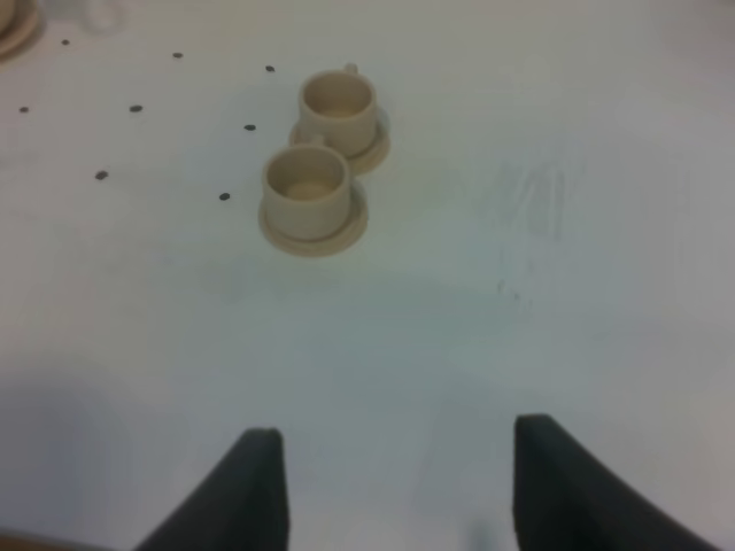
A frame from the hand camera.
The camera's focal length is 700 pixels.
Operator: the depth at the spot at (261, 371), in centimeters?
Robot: Depth: 40 centimeters.
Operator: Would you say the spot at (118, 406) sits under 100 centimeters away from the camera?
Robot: Yes
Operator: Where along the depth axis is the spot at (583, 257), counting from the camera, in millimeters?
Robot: Approximately 452 millimeters.
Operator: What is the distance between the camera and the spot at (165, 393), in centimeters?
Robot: Somewhere near 39 centimeters.
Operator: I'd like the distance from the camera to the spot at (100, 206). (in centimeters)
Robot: It's about 47 centimeters away.
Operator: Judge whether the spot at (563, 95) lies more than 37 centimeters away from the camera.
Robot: Yes
